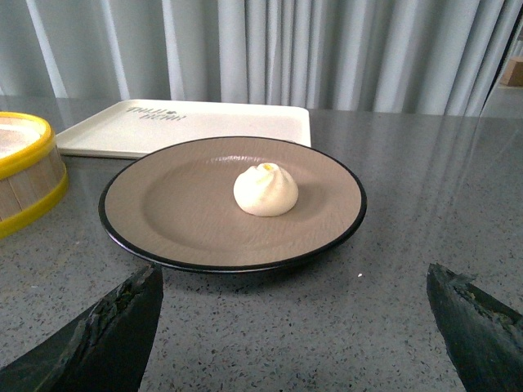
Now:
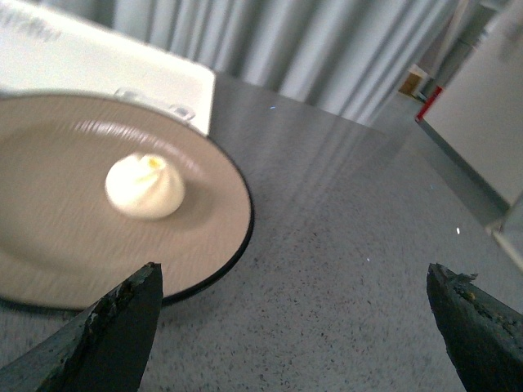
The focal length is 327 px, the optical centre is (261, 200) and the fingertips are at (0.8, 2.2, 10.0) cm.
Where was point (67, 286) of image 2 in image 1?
[217, 257]
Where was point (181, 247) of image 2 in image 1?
[302, 229]
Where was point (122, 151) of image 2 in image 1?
[243, 171]
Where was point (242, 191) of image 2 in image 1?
[350, 179]
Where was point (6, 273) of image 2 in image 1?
[175, 251]
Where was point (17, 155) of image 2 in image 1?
[170, 188]
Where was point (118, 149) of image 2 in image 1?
[240, 171]
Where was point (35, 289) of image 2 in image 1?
[196, 258]
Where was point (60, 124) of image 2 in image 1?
[195, 163]
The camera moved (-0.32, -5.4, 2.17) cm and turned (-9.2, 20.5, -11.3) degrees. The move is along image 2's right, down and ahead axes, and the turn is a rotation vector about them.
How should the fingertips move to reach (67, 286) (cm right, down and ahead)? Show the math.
Match in image 1: (217, 257)
Lens distortion: small
Corrected for the turn = (217, 257) rotated by (9.2, -20.5, 11.3) degrees = (81, 184)
Parallax in y = 184 - 286 = -102 px
Pixels from centre = 184 - 200 = -16 px
Depth = (focal length * move down - pixels from centre * move ahead) / parallax = (327 * (-5.4) - (-16) * 2.17) / (-102) = (-1765.8 - (-34.72)) / (-102) = -1731.08 / (-102) = 17.0 cm
Right of the camera ~ -10.2 cm
Down from the camera ~ 4.6 cm
From the fingertips = (right, down, depth) - fingertips = (-10.2, 4.6, 17.0) - (0.8, 2.2, 10.0) = (-11.0, 2.4, 7.0) cm
If I closed now, would that point be between the fingertips? no
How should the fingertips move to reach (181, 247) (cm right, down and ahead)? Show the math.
Match in image 1: (302, 229)
Lens distortion: small
Corrected for the turn = (302, 229) rotated by (9.2, -20.5, 11.3) degrees = (183, 172)
Parallax in y = 172 - 247 = -75 px
Pixels from centre = 172 - 200 = -28 px
Depth = (focal length * move down - pixels from centre * move ahead) / parallax = (327 * (-5.4) - (-28) * 2.17) / (-75) = (-1765.8 - (-60.76)) / (-75) = -1705.04 / (-75) = 22.7 cm
Right of the camera = (x - centre x) * depth / focal length = (181 - 261) * 22.7 / 327 = -5.6 cm
Down from the camera = (y - centre y) * depth / focal length = (247 - 200) * 22.7 / 327 = 3.3 cm
From the fingertips = (right, down, depth) - fingertips = (-5.6, 3.3, 22.7) - (0.8, 2.2, 10.0) = (-6.4, 1.1, 12.7) cm
If I closed now, would that point be between the fingertips? no
